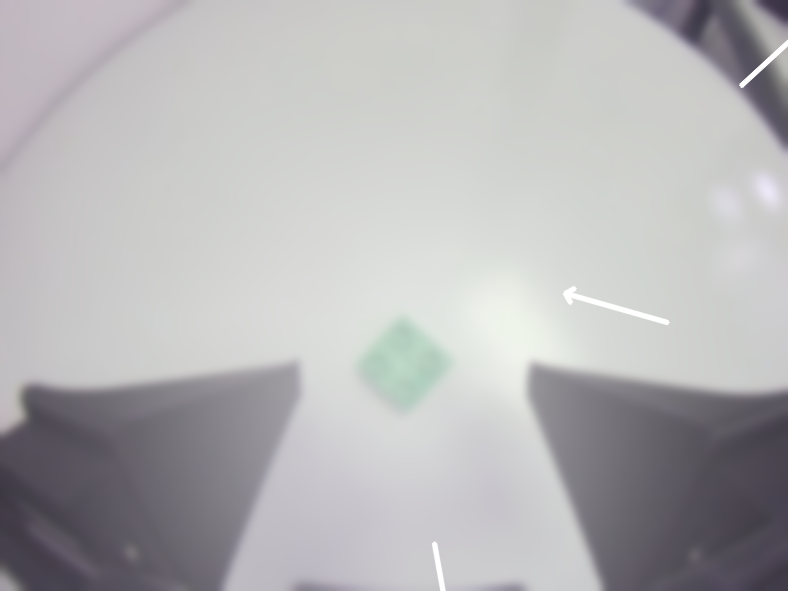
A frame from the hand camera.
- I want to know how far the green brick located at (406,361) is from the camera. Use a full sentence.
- The z-distance from the camera to the green brick located at (406,361) is 6.2 inches.
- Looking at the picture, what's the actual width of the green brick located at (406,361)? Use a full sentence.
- The width across the green brick located at (406,361) works out to 1.2 inches.
